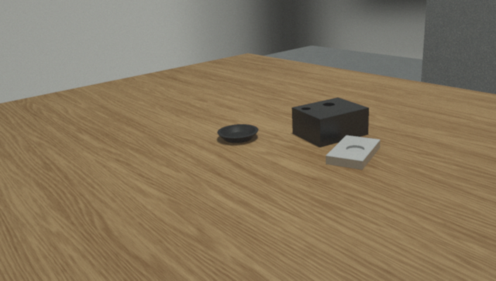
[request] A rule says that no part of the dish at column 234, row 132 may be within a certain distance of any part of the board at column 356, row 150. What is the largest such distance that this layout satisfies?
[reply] ~0.121m.
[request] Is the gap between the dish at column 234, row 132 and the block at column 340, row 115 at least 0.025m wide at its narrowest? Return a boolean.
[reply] True
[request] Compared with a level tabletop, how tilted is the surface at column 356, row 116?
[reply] ~90°.
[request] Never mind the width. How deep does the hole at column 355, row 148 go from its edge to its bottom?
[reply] ~0.004m.
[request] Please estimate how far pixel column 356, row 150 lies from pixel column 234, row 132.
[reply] ~0.194m.
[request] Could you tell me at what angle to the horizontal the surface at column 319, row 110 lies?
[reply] ~0°.
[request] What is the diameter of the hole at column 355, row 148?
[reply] ~0.023m.
